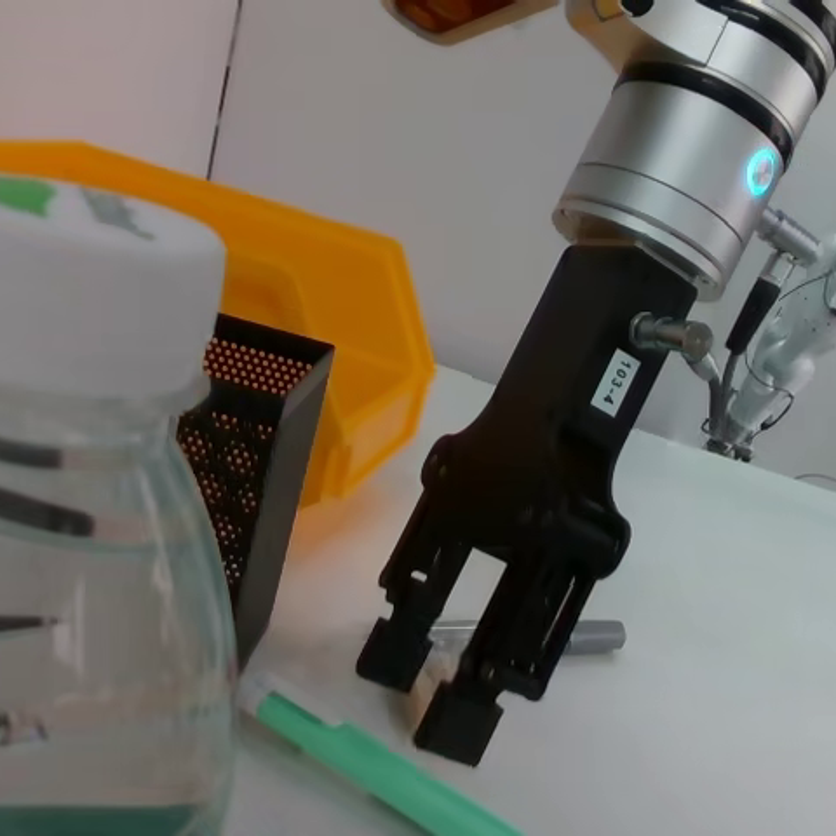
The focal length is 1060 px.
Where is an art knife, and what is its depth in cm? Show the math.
Pixel: (373, 765)
Opposite edges: (362, 788), (389, 747)
Span in the image = √((389 − 362)² + (788 − 747)²) = 49 px
Real span ≈ 1.5 cm
Distance = focal length × real span / span in the image = 1060 × 1.5 / 49 = 32.4 cm
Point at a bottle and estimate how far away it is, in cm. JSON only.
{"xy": [75, 521], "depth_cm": 11.9}
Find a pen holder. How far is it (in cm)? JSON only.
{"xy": [258, 453], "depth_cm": 30.2}
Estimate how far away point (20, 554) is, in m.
0.12
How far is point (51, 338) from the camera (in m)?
0.11
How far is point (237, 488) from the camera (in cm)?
30.6
